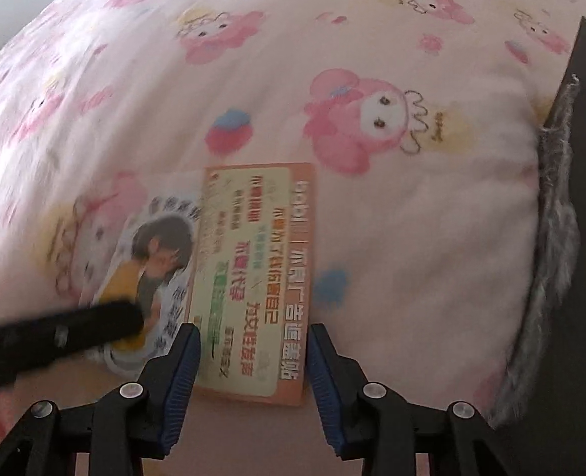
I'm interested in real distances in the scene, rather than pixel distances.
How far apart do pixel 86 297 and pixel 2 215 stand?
5.24 inches

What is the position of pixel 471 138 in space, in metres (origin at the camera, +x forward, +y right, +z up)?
(0.157, 0.109, 0.060)

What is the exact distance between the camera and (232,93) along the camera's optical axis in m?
0.184

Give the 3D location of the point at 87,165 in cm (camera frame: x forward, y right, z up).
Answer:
(16.9, -13.4, 5.0)

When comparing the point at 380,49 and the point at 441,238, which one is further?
the point at 380,49

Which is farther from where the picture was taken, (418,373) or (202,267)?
(202,267)

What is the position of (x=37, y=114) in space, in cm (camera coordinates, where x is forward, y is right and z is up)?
(20.8, -24.2, 12.6)

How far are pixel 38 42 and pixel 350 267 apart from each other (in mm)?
633

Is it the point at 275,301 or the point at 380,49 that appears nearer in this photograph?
the point at 275,301

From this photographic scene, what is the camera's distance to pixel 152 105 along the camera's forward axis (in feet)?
0.610

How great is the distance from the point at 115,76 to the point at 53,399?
246 mm

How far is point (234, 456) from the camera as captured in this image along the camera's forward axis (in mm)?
106

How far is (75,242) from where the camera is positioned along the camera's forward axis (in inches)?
5.87

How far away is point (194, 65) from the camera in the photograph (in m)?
0.201

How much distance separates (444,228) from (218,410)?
0.132 m

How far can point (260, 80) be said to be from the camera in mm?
187

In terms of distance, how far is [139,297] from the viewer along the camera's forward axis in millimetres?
135

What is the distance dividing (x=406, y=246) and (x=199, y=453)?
0.131m

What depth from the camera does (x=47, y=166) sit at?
0.175 m

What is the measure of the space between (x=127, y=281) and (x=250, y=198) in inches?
2.96

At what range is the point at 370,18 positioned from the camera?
0.689ft

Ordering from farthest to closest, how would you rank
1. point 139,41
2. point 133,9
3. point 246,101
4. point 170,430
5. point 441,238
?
point 133,9 → point 139,41 → point 246,101 → point 441,238 → point 170,430

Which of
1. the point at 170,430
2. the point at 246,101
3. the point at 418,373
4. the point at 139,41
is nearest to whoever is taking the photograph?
the point at 170,430
